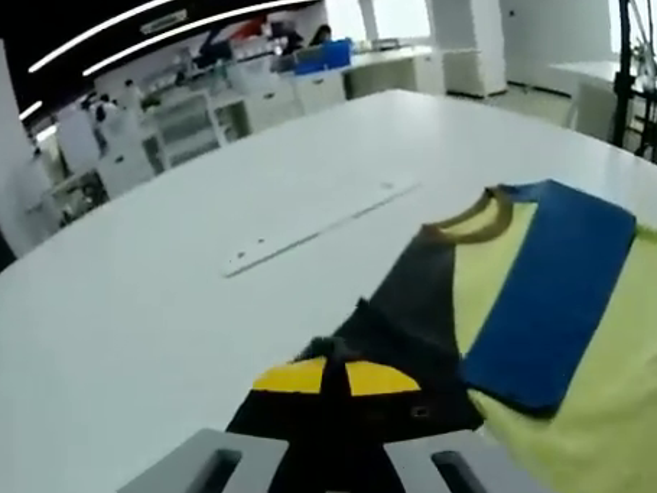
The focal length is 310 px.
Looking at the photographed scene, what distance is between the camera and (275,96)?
201.7cm

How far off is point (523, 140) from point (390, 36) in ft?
17.35

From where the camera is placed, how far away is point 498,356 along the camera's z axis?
197mm

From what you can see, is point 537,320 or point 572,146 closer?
point 537,320

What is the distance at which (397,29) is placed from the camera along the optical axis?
4217mm

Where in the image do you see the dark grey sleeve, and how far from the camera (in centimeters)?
[402, 324], 24.5 centimeters

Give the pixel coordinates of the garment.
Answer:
(611, 367)

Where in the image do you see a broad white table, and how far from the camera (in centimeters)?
[120, 324], 31.8 centimeters

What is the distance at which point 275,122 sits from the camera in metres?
2.09

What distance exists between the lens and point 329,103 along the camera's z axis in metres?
2.19

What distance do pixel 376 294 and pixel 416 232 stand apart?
4.02 inches

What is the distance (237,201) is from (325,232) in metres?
0.20

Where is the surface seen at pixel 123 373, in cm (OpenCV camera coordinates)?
(-22.1, 13.9, 25.6)

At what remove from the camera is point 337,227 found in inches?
14.97

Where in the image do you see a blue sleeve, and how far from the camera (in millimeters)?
(550, 292), 224 millimeters

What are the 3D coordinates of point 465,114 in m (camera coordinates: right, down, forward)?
(0.331, -0.314, 0.638)

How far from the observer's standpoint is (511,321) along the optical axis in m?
0.22

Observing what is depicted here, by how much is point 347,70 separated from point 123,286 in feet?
7.57

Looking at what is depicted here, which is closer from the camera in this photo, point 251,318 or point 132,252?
point 251,318

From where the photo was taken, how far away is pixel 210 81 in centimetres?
479.2

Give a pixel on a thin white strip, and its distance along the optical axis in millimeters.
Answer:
[315,226], 394 millimeters

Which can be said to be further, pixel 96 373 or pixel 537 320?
pixel 96 373
